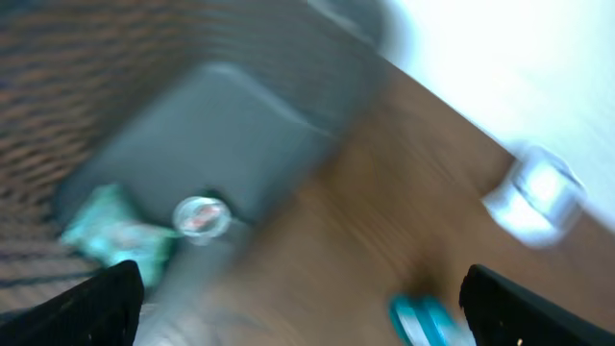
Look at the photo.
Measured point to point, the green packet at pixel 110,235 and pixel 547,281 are 0.691 meters apart.
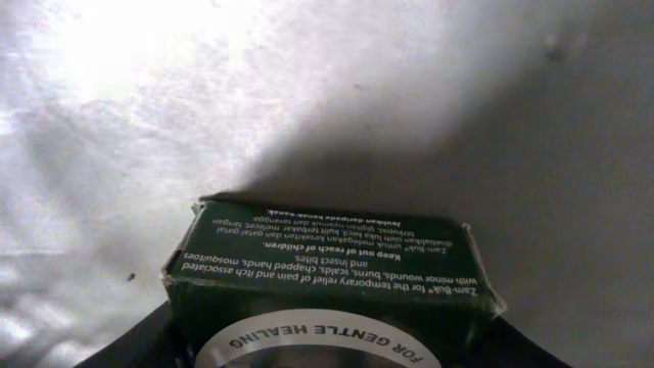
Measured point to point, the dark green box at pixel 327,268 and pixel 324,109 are 0.031 meters apart.
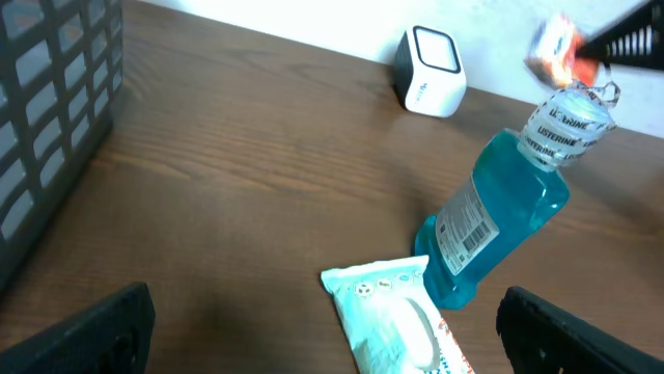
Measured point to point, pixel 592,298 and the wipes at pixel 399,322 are 0.248 meters apart.
